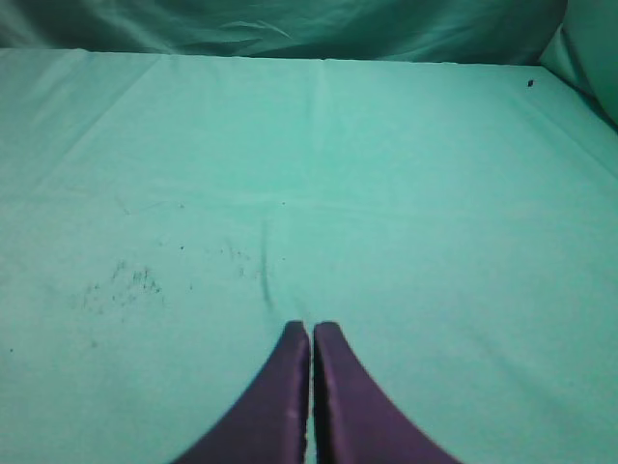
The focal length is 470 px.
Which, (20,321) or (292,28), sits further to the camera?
(292,28)

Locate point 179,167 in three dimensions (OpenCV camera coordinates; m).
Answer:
(-0.124, -0.044, 0.445)

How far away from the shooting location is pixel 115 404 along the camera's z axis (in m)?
0.258

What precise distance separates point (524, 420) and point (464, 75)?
1.539 ft

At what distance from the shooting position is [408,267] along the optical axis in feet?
1.112

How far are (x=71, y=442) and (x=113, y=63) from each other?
54.8 cm

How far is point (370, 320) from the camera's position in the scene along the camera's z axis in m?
0.302

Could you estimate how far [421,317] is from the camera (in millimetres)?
303

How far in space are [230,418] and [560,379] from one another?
0.832ft

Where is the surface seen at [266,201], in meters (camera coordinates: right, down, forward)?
(-0.038, -0.011, 0.402)

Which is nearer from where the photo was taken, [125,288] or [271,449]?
[271,449]

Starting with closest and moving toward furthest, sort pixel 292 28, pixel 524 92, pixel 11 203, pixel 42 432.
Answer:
pixel 42 432, pixel 11 203, pixel 524 92, pixel 292 28

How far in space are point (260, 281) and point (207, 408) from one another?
3.74 inches

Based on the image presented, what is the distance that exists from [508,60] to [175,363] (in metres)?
0.608

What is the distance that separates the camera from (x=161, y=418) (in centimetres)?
25.1

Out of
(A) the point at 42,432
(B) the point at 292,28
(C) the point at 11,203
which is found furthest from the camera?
(B) the point at 292,28

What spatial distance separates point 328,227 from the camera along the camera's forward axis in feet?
1.228

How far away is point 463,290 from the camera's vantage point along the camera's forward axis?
321mm

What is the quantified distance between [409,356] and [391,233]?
11.2 cm

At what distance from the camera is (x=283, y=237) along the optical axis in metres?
0.365

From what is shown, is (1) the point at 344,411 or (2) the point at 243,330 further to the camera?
(2) the point at 243,330

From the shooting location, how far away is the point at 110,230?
37.3 cm

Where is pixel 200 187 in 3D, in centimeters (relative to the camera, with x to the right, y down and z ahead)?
(-9.8, -2.5, 42.0)
